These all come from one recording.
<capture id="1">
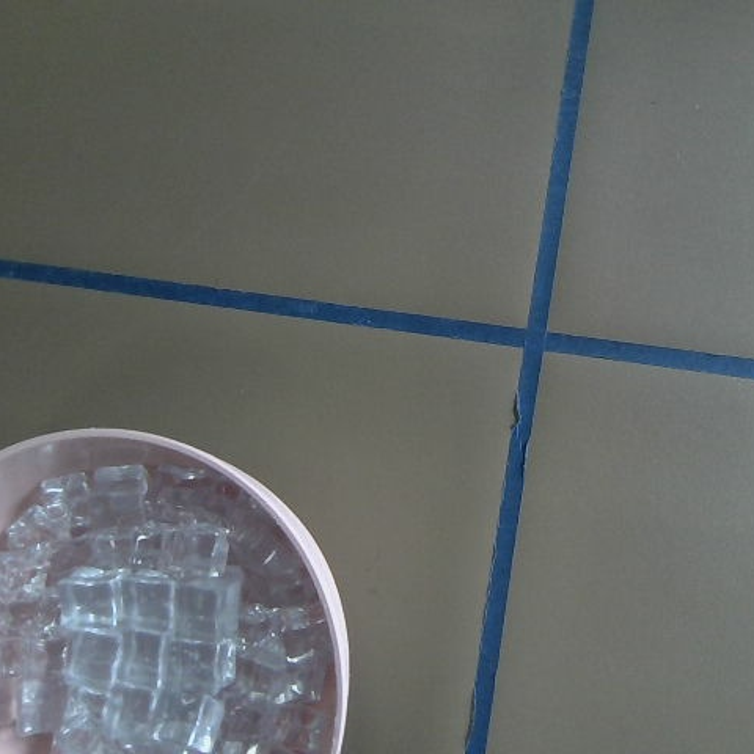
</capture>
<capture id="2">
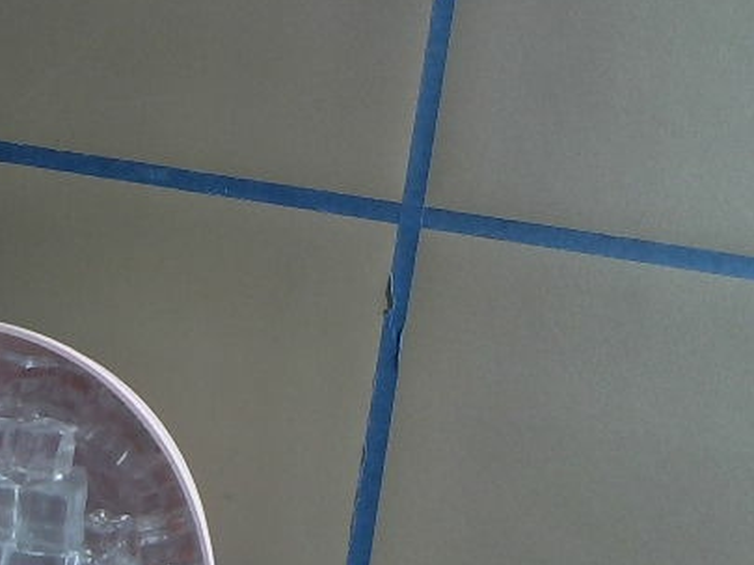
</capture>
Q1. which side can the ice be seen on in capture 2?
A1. left

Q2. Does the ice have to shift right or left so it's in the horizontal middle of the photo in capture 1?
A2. right

